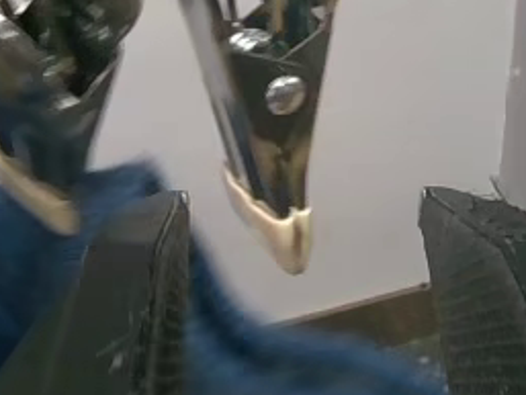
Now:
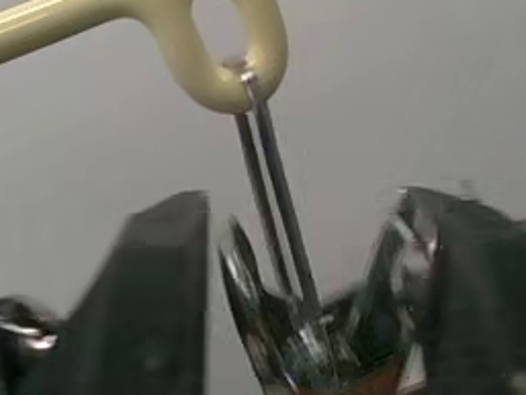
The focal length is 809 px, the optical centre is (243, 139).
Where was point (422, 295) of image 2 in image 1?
on the gripper
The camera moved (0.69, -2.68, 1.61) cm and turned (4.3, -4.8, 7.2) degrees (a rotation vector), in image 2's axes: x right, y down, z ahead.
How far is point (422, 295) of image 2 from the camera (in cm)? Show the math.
Match in image 1: it moves with the camera, so can't triangulate
Estimated depth ≈ 9.1 cm
